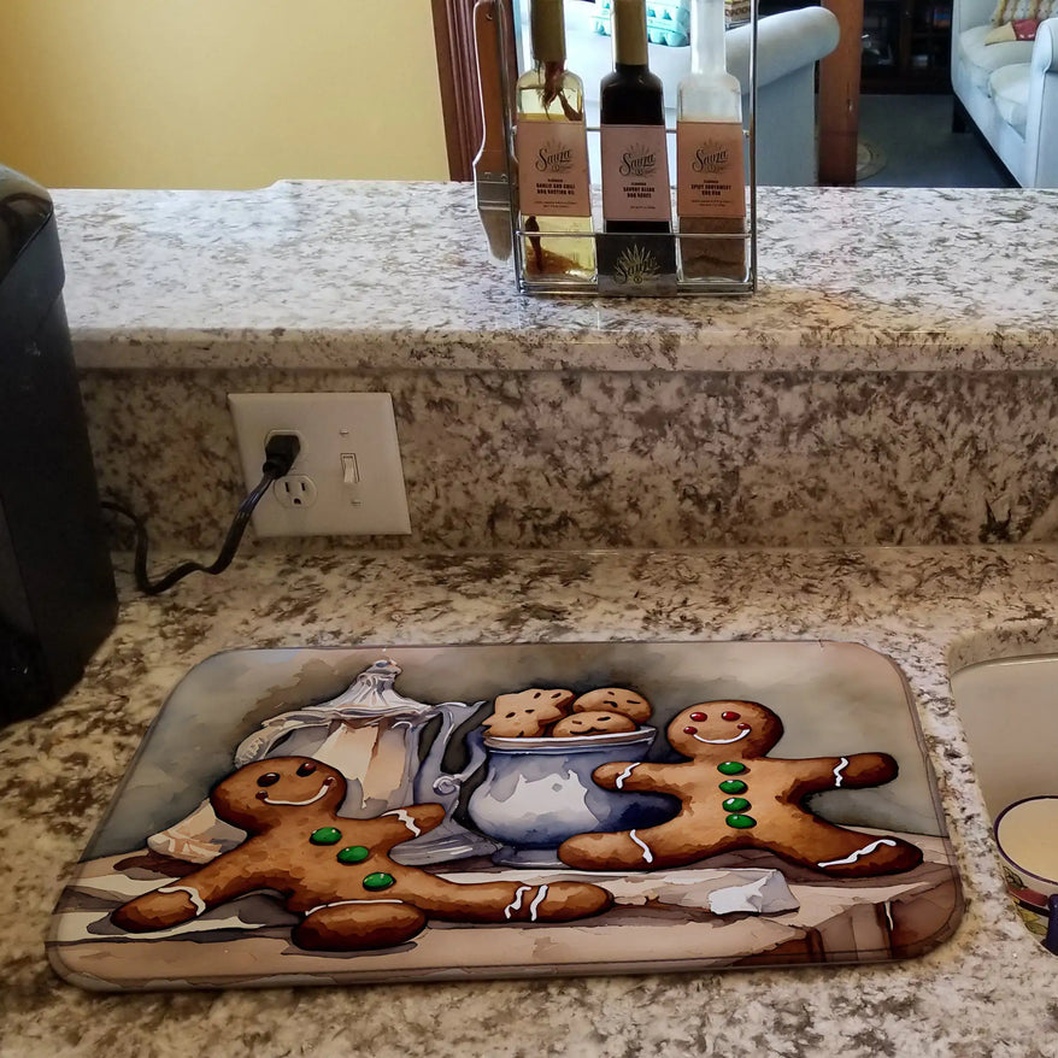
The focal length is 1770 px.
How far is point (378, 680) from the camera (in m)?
1.047
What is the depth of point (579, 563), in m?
1.175
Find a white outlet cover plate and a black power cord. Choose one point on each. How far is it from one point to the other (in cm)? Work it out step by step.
White outlet cover plate: pixel (324, 462), depth ~ 114.3 cm
Black power cord: pixel (239, 524), depth ~ 112.3 cm
Gap across the image ~ 6.3 cm
Depth gap = 114.3 - 112.3 = 2.0 cm
Distance = sqrt(gap across the image**2 + depth gap**2) = sqrt(6.3**2 + 2.0**2) = 6.6 cm
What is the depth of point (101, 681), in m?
1.051
